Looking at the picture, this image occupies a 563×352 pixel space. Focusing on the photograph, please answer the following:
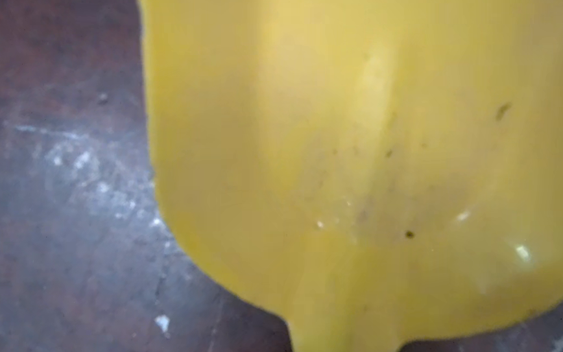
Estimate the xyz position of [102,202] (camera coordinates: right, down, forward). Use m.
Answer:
(-0.034, 0.005, 0.087)

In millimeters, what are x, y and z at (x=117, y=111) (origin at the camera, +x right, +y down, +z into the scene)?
(-29, -11, 82)

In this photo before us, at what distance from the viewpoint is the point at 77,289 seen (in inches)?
3.67

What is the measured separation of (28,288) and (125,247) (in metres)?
0.024

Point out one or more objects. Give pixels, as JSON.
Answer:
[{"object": "yellow shovel", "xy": [462, 32]}]

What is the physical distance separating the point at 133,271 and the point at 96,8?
1.83 inches

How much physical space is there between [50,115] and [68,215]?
0.018 m

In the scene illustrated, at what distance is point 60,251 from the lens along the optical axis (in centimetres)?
9.1

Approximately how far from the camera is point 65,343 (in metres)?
0.097

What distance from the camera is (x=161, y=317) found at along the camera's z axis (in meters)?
0.092

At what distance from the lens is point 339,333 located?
0.076 metres

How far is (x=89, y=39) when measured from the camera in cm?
7.9

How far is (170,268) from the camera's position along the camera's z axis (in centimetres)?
8.9

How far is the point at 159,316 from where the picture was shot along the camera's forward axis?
0.092m
